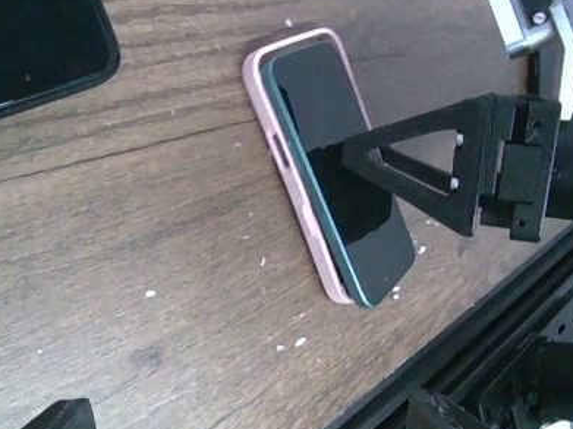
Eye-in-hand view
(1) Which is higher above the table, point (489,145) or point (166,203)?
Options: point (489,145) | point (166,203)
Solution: point (489,145)
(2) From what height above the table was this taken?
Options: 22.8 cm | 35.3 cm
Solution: 22.8 cm
